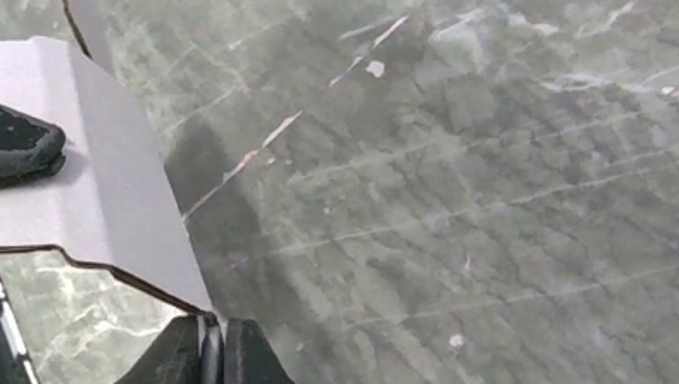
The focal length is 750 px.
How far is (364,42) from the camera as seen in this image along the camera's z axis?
31.3 cm

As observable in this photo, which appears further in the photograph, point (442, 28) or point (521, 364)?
point (442, 28)

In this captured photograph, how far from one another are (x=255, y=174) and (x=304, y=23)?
69 mm

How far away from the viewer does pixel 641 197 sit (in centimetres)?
25.7

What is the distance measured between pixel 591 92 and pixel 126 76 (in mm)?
226

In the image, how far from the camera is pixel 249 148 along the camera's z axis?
0.338 m

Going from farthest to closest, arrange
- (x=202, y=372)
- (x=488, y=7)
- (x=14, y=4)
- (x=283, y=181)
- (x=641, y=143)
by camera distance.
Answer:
1. (x=14, y=4)
2. (x=283, y=181)
3. (x=488, y=7)
4. (x=641, y=143)
5. (x=202, y=372)

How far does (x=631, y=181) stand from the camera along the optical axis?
25.8 centimetres

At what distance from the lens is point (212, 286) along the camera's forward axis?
34.0 cm

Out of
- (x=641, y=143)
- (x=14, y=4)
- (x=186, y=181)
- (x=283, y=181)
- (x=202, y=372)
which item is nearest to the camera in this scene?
(x=202, y=372)

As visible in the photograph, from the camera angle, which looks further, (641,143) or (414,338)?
(414,338)

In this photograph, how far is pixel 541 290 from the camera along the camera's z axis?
26.8cm

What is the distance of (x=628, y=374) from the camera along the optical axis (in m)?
0.253

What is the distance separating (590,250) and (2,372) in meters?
0.329

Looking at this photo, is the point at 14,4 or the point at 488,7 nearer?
the point at 488,7

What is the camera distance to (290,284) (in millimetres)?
319

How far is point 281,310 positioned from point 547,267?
113 millimetres

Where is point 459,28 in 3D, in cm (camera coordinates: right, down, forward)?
(4.4, -6.1, 29.3)

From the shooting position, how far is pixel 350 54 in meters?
0.316

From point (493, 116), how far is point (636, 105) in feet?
0.154

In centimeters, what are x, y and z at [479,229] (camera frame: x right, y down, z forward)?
(5.0, 1.4, 28.2)

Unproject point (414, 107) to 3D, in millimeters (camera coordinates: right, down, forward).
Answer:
(28, -32, 299)

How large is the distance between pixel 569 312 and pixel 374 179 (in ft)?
0.292
